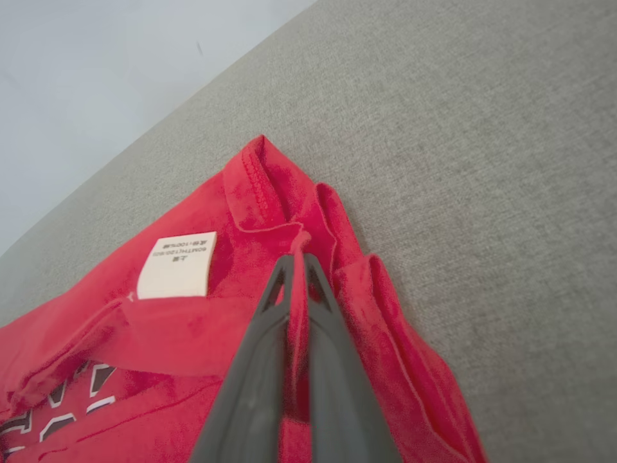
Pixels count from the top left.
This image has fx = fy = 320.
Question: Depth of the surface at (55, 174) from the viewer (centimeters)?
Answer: Close to 61.4 centimeters.

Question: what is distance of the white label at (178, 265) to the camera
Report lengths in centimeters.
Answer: Estimated at 13.6 centimeters.

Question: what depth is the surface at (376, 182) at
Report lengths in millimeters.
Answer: It's about 137 millimeters away.

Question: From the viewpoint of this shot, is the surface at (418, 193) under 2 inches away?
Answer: No.

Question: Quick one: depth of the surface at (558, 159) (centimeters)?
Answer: The depth is 10.5 centimeters.

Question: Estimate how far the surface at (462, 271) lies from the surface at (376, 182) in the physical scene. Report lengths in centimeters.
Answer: Around 5.3 centimeters.

